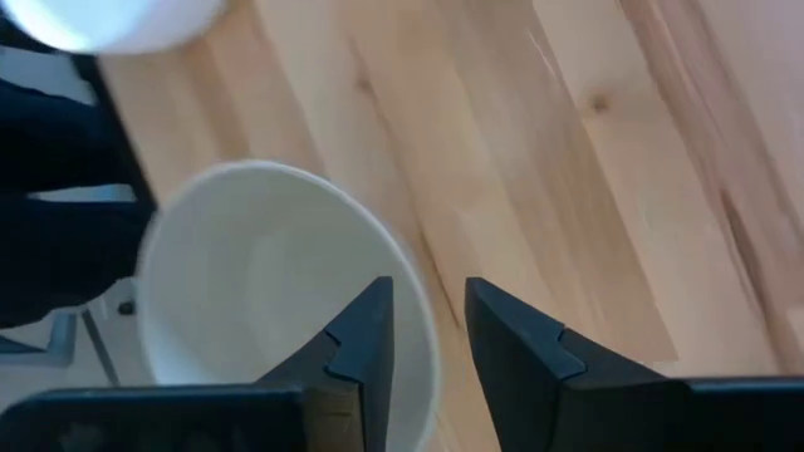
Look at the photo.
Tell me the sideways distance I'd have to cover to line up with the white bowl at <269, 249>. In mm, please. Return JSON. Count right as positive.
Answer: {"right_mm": -89}
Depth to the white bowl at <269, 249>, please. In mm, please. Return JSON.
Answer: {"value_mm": 247}
